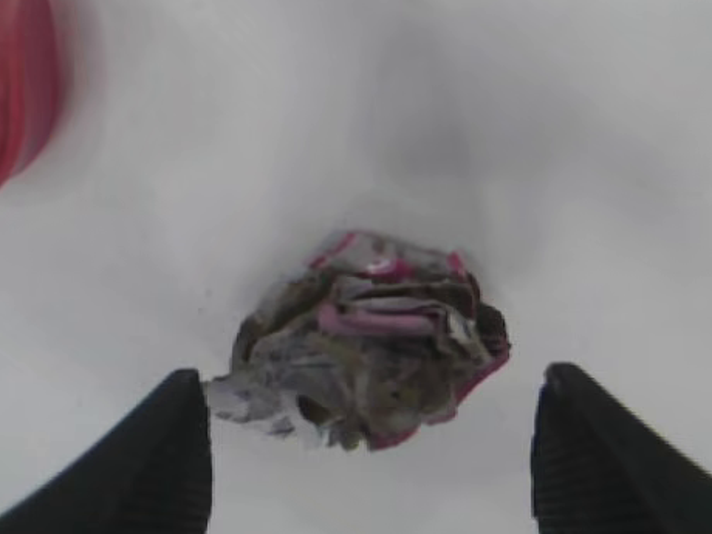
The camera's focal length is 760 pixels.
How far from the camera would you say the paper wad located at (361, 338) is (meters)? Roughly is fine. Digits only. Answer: 0.12
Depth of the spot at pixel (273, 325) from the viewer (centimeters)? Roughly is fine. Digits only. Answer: 14
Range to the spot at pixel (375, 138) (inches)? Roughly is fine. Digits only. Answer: 5
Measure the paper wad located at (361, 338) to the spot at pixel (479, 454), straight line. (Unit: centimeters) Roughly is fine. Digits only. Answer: 5
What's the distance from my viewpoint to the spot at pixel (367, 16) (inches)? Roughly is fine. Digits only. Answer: 5
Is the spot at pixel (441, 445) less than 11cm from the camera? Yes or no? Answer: No
